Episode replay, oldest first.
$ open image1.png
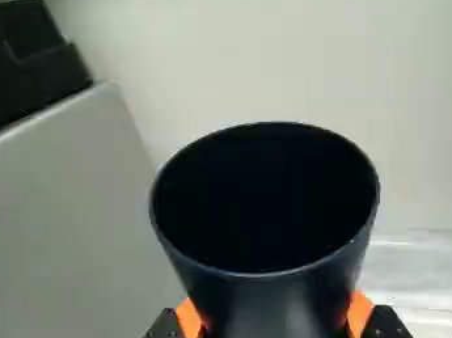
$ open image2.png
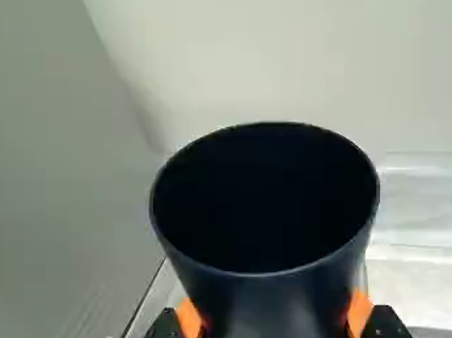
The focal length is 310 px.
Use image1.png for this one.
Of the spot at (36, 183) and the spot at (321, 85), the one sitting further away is the spot at (321, 85).
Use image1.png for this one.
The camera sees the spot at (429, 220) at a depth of 36.3 cm.
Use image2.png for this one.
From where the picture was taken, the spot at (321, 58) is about 32.3 cm away.
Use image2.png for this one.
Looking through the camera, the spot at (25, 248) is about 23.0 cm away.
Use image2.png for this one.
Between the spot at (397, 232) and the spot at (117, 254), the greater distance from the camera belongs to the spot at (397, 232).
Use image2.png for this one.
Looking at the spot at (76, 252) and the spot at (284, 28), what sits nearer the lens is the spot at (76, 252).
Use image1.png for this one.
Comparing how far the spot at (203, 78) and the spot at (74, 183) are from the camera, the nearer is the spot at (74, 183).
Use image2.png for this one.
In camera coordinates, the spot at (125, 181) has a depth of 32.8 cm.
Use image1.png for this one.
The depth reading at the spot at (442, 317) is 34.8 cm.
